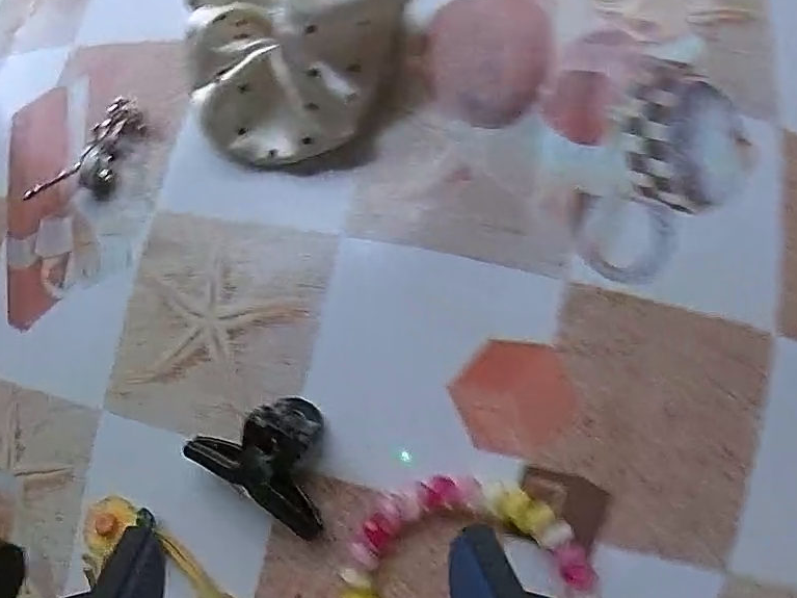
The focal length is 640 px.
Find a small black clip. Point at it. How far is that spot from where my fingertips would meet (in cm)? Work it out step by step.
Where the fingertips would meet: pixel (310, 556), depth ~ 12.9 cm
Small black clip: pixel (277, 433), depth ~ 16.7 cm
Ahead = object depth - fingertip depth = 16.7 - 12.9 = 3.8 cm
Right of the fingertips ~ -0.8 cm
Down from the fingertips ~ -2.3 cm
Distance = sqrt(ahead**2 + right**2 + down**2) = sqrt(3.8**2 + (-0.8)**2 + (-2.3)**2) = 4.5 cm
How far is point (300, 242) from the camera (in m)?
0.184
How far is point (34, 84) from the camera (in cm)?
22.3
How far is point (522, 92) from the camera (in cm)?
17.0
